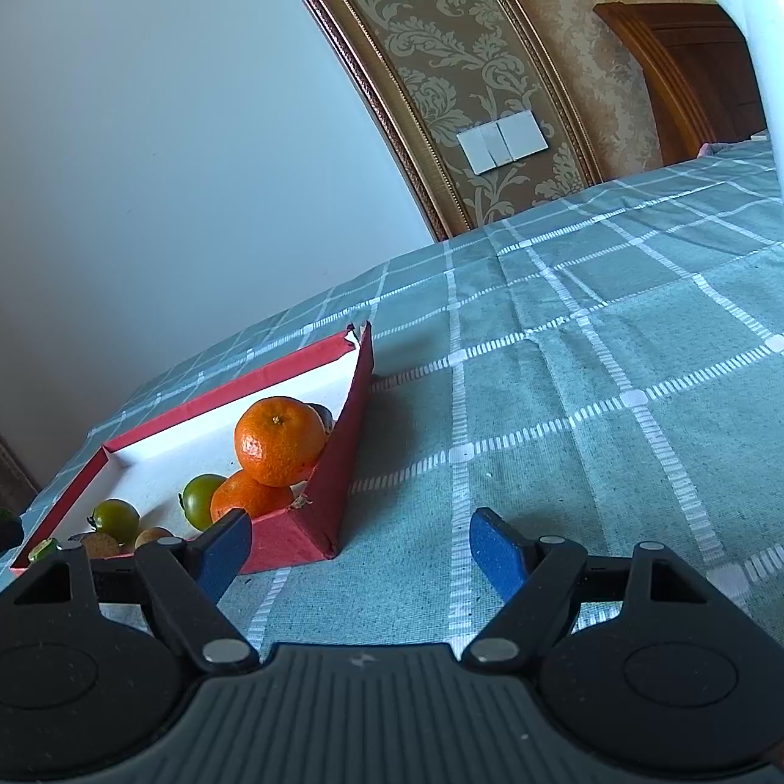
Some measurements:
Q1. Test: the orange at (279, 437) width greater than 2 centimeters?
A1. yes

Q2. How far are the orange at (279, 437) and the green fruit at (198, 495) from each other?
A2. 7.9 centimeters

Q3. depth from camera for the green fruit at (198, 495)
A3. 24.7 centimeters

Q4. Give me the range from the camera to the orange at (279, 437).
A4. 20.5 centimeters

